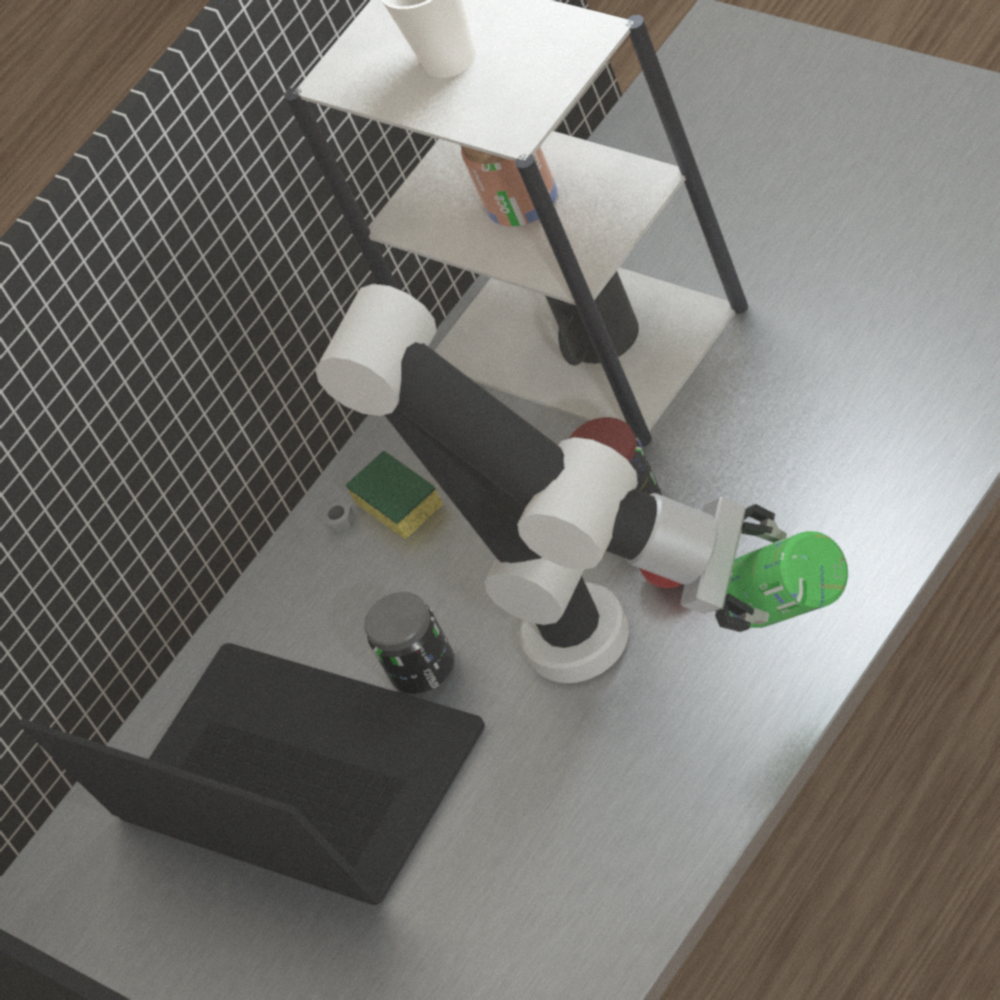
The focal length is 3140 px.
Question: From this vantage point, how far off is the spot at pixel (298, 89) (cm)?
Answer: About 340 cm

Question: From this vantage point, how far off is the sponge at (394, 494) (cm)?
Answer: About 357 cm

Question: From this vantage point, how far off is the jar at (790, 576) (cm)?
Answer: About 306 cm

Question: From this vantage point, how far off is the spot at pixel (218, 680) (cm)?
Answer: About 351 cm

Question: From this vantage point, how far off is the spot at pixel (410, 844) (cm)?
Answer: About 329 cm

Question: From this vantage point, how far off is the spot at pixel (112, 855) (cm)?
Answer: About 342 cm

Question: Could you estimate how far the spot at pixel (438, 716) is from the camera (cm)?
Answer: About 338 cm

